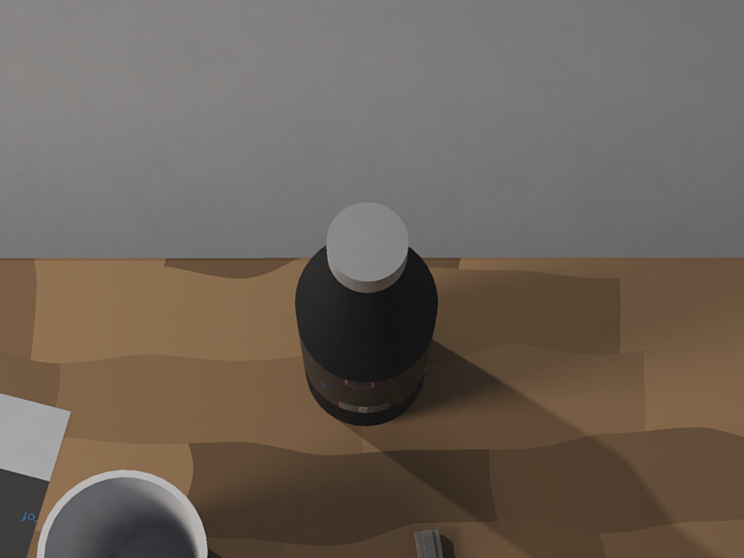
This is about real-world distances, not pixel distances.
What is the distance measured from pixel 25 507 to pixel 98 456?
4.2 cm

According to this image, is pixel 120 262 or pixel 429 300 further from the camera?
pixel 120 262

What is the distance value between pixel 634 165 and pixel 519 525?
81.0 centimetres

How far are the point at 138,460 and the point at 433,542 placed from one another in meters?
0.150

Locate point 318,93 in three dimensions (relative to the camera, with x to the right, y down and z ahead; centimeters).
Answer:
(-5.1, -17.7, 158.3)

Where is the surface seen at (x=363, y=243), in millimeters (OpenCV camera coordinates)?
(-3, -13, 605)

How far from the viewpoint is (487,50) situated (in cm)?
159.5

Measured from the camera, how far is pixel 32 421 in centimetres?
82.1

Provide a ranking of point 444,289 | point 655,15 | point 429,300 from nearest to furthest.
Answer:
point 429,300
point 444,289
point 655,15

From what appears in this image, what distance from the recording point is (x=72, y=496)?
0.707m

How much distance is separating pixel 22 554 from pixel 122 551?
4.9cm

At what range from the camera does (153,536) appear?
2.636ft

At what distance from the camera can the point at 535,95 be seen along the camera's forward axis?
1584 millimetres

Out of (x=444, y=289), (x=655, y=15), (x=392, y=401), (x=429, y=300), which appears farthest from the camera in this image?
(x=655, y=15)

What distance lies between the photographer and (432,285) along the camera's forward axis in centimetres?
69.2

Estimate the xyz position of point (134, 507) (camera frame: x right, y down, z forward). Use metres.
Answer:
(-0.109, 0.105, 0.763)

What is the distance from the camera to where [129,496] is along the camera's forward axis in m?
0.742

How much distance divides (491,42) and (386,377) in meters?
0.937

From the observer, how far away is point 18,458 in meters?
0.816

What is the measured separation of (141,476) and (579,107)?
0.954 meters

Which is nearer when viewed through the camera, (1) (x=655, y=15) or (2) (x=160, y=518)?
(2) (x=160, y=518)

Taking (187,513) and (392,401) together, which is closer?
(187,513)

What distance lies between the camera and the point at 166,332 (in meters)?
0.833
